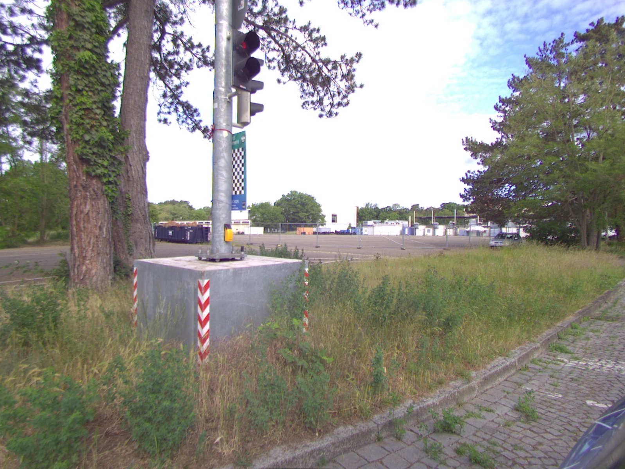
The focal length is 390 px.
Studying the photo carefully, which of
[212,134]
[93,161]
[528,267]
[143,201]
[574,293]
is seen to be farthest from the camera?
[528,267]

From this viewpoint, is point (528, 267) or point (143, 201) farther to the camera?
point (528, 267)

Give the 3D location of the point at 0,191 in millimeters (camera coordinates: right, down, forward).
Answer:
(-18334, -2438, 21910)

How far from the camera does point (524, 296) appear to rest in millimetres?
7513

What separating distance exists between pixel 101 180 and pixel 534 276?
9.49 meters

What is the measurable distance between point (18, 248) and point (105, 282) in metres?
20.8

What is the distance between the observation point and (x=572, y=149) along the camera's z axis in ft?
90.9

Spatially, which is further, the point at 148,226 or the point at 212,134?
the point at 148,226

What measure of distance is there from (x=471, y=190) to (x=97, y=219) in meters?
36.0

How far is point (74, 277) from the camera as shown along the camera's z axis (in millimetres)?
5989

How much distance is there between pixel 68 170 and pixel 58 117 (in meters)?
0.82

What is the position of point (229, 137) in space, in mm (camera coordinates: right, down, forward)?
(-929, -1048, 4294)

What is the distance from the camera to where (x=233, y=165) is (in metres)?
4.37

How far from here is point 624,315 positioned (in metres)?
8.03

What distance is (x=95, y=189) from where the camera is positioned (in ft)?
19.5

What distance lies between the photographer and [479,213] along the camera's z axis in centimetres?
3577

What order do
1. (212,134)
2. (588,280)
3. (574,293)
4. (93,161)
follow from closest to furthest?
1. (212,134)
2. (93,161)
3. (574,293)
4. (588,280)

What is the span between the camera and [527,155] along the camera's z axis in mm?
30087

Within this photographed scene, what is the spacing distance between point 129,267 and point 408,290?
5.24 meters

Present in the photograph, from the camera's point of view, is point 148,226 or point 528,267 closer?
point 148,226

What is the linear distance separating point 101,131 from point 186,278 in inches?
142

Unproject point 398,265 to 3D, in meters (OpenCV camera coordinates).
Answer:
(2.48, 0.85, 11.34)

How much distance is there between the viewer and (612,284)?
11371mm
